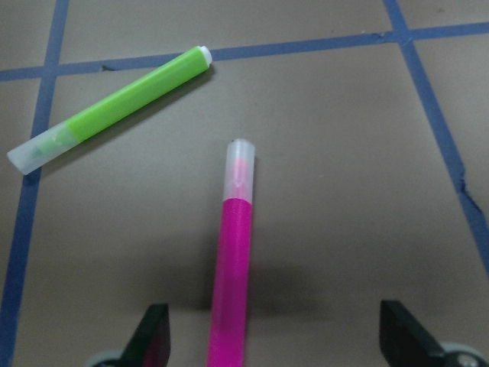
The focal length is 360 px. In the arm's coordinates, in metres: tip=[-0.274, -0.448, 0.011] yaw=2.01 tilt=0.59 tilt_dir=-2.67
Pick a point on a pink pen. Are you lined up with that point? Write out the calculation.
Pink pen: at (228, 319)
Spot straight below the gripper: (271, 314)
Error right in the picture ≈ -0.020 m
Error up in the picture ≈ -0.003 m
Picture right, in the arm's axes = (cos(yaw), sin(yaw)) = (cos(2.01), sin(2.01)) = (-0.425, 0.905)
Picture up, in the arm's axes = (-sin(yaw), cos(yaw)) = (-0.905, -0.425)
Move = error right × picture right + error up × picture up = -0.020 × (-0.425, 0.905) + (-0.003) × (-0.905, -0.425) = (0.011, -0.017) m
New position = tip + move = (-0.274, -0.448) + (0.011, -0.017) = (-0.263, -0.465) m
Distance to move = √(0.011² + (-0.017)²) = 0.02025 m
Lined up (within 0.02 m)? 0.02025 ≥ 0.02, so no
